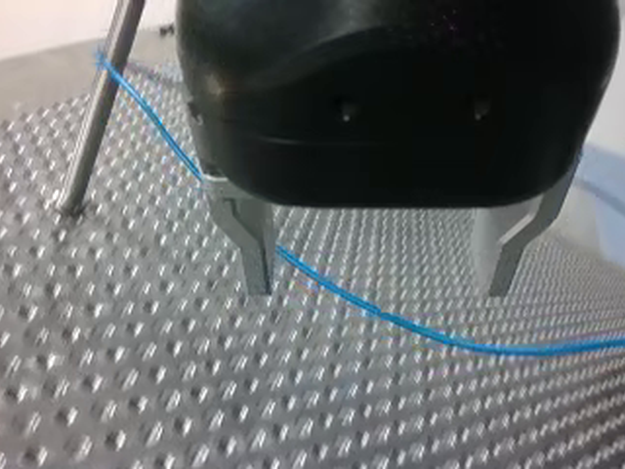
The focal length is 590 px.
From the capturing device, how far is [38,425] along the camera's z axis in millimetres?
215

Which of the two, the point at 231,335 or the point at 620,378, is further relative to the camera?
the point at 620,378

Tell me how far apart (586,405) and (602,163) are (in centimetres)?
91.7

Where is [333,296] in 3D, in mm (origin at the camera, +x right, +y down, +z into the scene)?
(13, 40, 383)

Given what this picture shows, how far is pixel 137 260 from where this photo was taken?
0.322 metres

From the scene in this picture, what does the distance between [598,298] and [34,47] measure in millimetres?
596

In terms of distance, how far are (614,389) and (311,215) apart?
0.902 feet

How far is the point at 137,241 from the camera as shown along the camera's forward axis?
337mm

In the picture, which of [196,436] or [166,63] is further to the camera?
[166,63]

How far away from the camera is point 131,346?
0.268 m

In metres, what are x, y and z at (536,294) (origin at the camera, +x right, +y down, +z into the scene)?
(0.212, 0.056, 0.555)

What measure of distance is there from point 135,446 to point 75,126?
266 millimetres

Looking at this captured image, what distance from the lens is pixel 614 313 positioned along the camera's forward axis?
610 millimetres

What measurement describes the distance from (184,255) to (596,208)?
2.689 feet

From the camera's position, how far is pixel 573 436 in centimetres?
37.1

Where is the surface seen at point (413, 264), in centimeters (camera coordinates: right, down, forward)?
(8.2, 2.5, 48.3)

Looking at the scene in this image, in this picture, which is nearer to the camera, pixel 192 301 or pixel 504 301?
pixel 192 301

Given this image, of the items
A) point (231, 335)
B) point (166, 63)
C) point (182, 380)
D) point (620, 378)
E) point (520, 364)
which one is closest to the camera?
point (182, 380)

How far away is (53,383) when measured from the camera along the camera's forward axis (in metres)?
0.233

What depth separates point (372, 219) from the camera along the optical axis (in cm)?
52.4

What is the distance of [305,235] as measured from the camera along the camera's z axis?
17.23 inches

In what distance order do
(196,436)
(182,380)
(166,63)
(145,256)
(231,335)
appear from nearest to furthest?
(196,436) < (182,380) < (231,335) < (145,256) < (166,63)

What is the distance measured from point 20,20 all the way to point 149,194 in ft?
0.894
